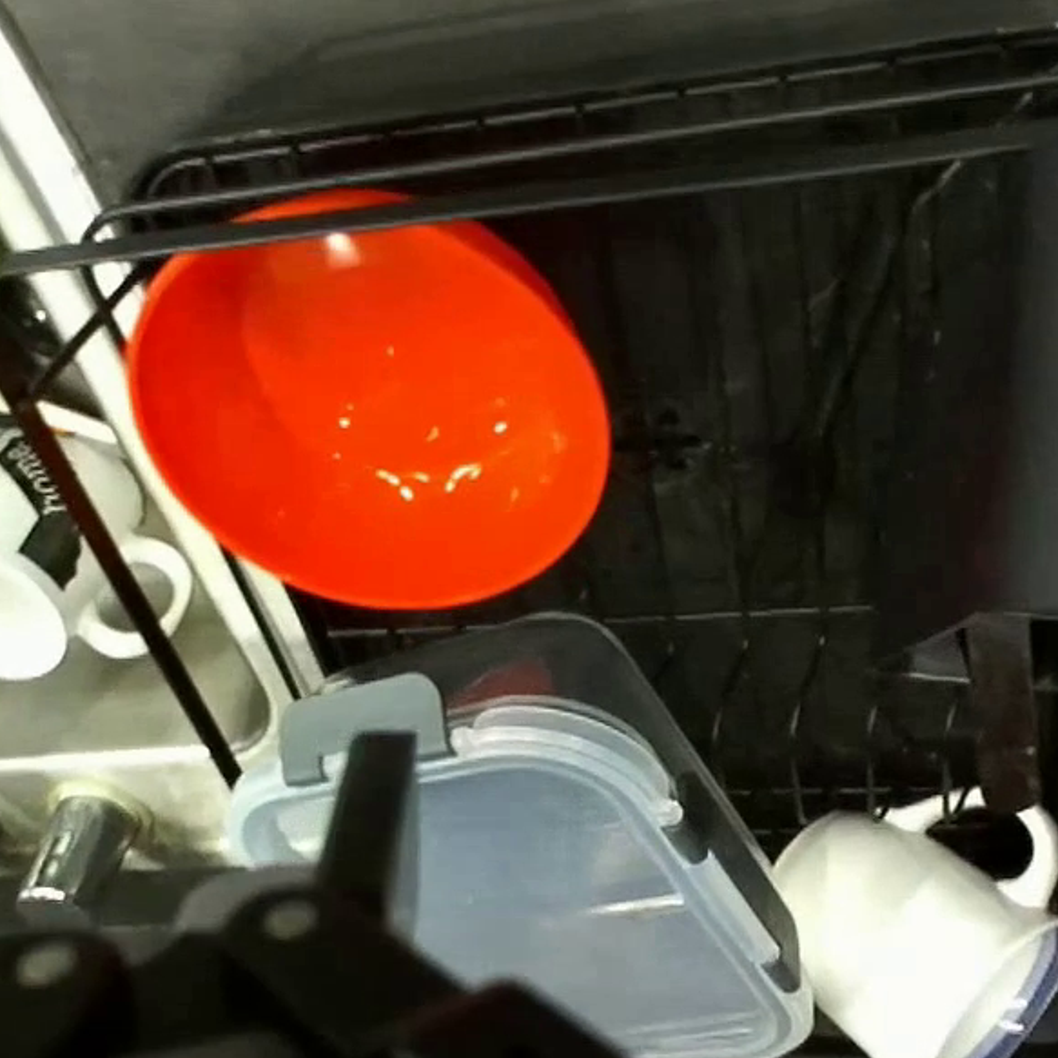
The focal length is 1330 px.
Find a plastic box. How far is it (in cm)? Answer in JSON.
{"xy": [590, 890], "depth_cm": 41.8}
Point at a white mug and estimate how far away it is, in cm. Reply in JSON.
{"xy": [939, 944], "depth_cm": 48.9}
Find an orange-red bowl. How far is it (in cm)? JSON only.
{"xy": [372, 427], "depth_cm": 43.1}
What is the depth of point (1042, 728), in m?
0.491
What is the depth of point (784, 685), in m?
0.507
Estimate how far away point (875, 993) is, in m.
0.496
